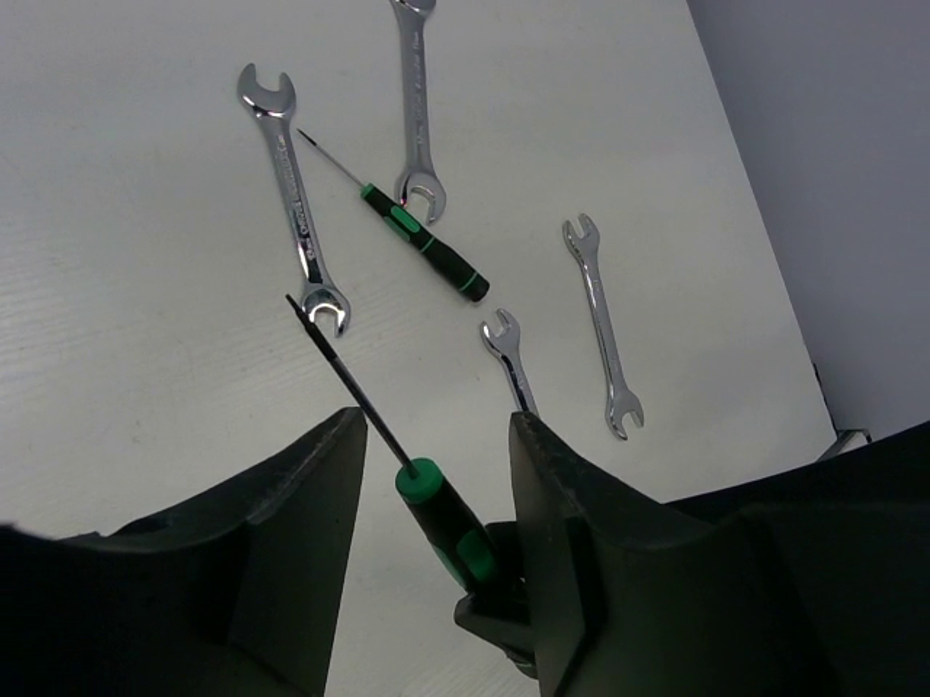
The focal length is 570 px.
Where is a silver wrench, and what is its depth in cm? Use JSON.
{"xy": [272, 108], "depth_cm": 31.5}
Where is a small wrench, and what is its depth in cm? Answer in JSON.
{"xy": [417, 177], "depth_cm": 35.6}
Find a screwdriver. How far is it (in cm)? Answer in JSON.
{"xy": [441, 254], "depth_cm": 34.7}
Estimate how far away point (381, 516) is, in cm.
31.6
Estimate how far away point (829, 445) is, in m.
0.578
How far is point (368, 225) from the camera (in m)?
0.337
